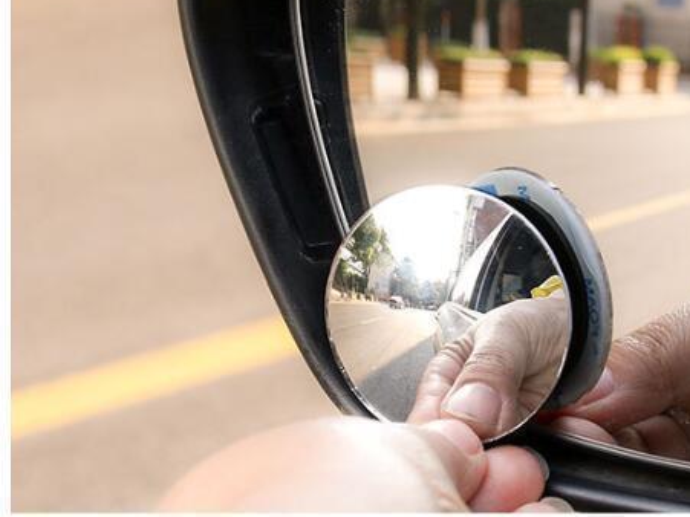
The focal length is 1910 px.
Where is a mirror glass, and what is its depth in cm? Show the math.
Location: (449, 311)
Edge pixels: (363, 216), (537, 409)
Span in pixels = √((537 − 363)² + (409 − 216)²) = 260 px
Physical span ≈ 5.1 cm
Distance = focal length × physical span ÷ span in pixels = 1910 × 5.1 ÷ 260 = 37.5 cm
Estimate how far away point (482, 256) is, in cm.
37.3
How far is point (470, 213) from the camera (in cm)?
37.7
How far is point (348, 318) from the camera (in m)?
0.39
